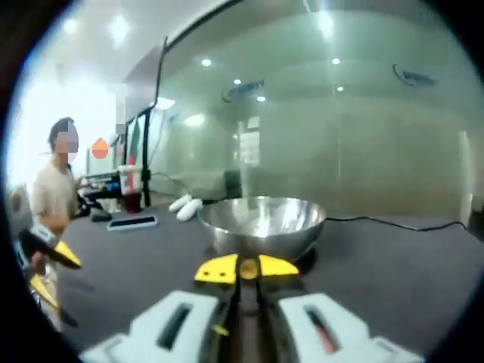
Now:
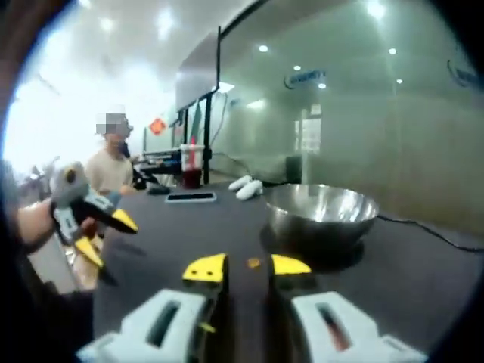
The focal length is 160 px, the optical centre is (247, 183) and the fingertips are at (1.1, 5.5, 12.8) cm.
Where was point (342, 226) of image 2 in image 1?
[289, 237]
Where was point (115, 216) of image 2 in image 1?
[58, 250]
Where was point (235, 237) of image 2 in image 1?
[180, 262]
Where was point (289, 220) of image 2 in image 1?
[230, 238]
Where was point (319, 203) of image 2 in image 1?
[260, 215]
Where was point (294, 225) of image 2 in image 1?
[236, 243]
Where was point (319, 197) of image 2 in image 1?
[260, 210]
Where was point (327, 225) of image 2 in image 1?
[273, 238]
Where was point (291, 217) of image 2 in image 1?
[232, 235]
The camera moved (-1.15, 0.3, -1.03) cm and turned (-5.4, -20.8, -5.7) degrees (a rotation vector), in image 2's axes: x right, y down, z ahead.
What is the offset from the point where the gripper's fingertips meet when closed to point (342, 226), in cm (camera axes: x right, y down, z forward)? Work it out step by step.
Match in image 1: (289, 237)
Lens distortion: too large to triangulate
Estimated depth ≈ 14.6 cm
Right of the camera ≈ 10.3 cm
Down from the camera ≈ 4.7 cm
Offset = (right, down, depth) - fingertips = (10.3, 4.7, 14.6) - (1.1, 5.5, 12.8) = (9.2, -0.8, 1.8) cm
Would closing now pinch that exact spot? no
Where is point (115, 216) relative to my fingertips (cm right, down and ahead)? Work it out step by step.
Match in image 1: (58, 250)
Lens distortion: too large to triangulate
Estimated depth ≈ 16.8 cm
Right of the camera ≈ -19.2 cm
Down from the camera ≈ 4.9 cm
Offset = (right, down, depth) - fingertips = (-19.2, 4.9, 16.8) - (1.1, 5.5, 12.8) = (-20.3, -0.6, 4.0) cm
Would closing now pinch that exact spot? no
